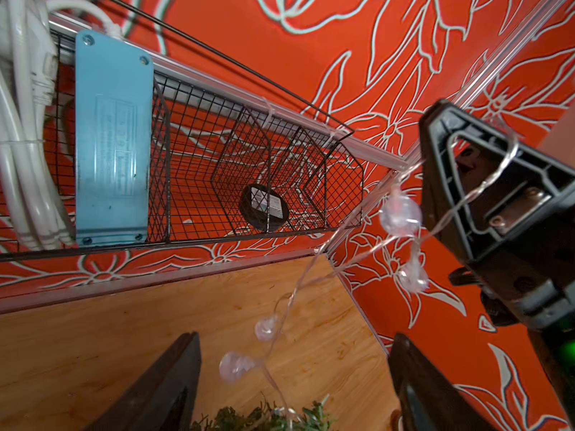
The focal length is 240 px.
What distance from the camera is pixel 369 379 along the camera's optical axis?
626 mm

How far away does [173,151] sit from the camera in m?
0.352

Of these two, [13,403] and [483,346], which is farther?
[483,346]

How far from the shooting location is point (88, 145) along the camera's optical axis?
0.192 metres

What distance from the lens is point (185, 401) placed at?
0.088m

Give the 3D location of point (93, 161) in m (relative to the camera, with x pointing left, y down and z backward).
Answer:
(0.153, -0.041, -0.197)

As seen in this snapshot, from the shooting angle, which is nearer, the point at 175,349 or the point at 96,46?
the point at 175,349

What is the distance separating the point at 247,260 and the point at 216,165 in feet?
1.134

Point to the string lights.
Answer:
[399,217]

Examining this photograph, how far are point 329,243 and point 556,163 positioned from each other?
2.740ft

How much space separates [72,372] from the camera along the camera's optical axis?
364 mm

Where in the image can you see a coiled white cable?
(14, 130)

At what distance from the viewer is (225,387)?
449 millimetres

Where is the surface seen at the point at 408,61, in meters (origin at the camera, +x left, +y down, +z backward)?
(-0.233, -0.277, -0.447)

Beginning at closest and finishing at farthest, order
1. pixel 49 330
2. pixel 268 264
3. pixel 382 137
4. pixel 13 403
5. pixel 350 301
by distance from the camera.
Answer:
pixel 13 403 < pixel 49 330 < pixel 382 137 < pixel 268 264 < pixel 350 301

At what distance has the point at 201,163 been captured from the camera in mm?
393

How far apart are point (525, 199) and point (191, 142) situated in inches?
14.30

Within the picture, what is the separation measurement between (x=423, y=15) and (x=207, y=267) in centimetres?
64.3

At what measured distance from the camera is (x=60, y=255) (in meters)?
0.172
